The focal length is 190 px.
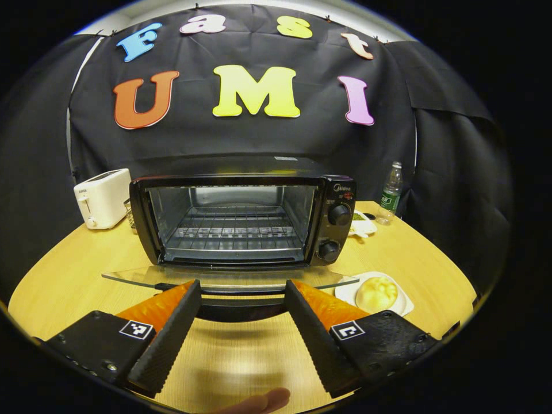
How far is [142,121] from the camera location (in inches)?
18.84

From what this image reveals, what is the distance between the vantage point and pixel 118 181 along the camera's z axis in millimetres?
379

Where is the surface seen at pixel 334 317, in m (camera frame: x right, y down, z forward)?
(0.037, 0.070, 0.084)

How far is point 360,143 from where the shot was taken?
68.3 centimetres

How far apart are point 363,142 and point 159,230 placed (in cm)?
79.9

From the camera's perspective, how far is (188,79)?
0.461 m

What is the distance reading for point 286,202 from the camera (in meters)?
0.414

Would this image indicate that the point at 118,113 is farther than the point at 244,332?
Yes

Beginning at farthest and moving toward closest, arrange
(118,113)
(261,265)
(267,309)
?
(118,113), (261,265), (267,309)

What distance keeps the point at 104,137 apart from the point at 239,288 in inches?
32.40

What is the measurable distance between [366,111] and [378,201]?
0.484m

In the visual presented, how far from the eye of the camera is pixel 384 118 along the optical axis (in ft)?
2.158

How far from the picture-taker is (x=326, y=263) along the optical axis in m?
0.290

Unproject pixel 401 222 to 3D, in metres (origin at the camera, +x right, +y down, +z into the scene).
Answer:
(0.420, 0.052, 0.501)

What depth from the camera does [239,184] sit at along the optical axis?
0.213 metres

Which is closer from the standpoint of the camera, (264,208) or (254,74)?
(264,208)

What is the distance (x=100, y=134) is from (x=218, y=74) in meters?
0.555
